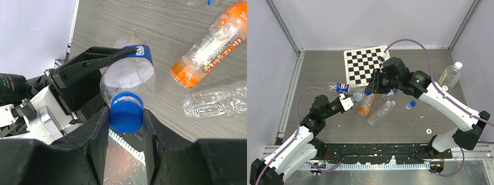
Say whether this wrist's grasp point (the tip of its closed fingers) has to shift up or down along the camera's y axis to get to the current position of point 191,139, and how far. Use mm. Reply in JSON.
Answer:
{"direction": "down", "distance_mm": 101}

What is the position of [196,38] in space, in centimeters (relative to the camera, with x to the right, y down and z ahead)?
(16.4, -12.1, 36.8)

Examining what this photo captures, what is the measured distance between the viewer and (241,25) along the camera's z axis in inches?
10.47

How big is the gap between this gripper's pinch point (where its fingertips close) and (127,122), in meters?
0.011

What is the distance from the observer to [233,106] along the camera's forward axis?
29.1 centimetres

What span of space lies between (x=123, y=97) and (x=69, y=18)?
2.124ft

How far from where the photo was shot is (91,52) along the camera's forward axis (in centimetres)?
27.1

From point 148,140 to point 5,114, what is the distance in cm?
15.5

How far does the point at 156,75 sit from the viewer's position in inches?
17.44

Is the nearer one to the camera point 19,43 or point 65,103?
point 65,103

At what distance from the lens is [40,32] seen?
2.061ft

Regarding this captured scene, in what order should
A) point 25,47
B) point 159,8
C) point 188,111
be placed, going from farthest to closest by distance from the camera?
1. point 25,47
2. point 159,8
3. point 188,111

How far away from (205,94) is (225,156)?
1.072ft

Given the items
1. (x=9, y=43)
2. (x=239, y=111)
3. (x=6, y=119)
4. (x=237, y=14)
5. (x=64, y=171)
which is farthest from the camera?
(x=9, y=43)

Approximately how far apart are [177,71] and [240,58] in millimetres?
125

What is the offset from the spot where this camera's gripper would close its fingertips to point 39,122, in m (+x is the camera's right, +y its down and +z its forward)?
(-0.091, 0.014, 0.029)

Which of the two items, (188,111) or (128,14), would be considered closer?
(188,111)

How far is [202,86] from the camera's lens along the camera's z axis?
37.4 cm

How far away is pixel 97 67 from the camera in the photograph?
234 mm

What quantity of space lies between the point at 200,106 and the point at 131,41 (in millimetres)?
188

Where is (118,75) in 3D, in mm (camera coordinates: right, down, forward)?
(-6, -18, 188)

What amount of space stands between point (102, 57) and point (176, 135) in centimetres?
19.1

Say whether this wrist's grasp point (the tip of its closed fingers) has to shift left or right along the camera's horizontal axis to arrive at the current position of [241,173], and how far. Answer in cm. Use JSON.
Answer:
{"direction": "right", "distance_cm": 2.0}

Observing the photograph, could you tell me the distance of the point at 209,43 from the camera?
0.975ft

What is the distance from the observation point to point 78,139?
0.080 meters

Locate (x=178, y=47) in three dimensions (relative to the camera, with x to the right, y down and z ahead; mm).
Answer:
(132, -108, 397)

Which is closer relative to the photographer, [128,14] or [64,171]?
[64,171]
